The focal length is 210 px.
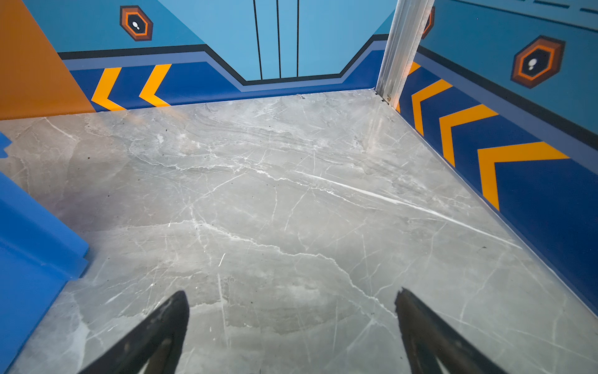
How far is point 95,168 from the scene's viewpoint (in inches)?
10.63

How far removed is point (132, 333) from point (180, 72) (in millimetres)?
424

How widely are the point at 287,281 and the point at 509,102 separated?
327 millimetres

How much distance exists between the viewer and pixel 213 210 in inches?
8.93

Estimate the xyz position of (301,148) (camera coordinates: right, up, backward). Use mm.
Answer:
(12, 42, -296)

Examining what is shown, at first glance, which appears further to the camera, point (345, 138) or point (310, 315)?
point (345, 138)

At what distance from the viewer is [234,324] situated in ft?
0.516

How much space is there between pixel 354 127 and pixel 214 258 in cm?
26.3

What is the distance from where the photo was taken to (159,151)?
0.961ft

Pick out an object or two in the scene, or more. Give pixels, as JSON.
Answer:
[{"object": "bin", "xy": [29, 246]}]

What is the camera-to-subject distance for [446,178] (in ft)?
0.842

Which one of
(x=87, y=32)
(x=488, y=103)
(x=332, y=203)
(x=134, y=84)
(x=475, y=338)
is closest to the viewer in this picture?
(x=475, y=338)

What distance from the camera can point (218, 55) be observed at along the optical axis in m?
0.379

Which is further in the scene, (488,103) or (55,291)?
(488,103)

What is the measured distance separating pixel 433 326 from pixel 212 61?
1.460 feet

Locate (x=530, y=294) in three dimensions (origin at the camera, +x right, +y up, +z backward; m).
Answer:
(0.193, -0.086, -0.169)

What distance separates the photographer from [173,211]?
22.6 centimetres

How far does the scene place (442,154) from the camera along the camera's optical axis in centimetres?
36.0
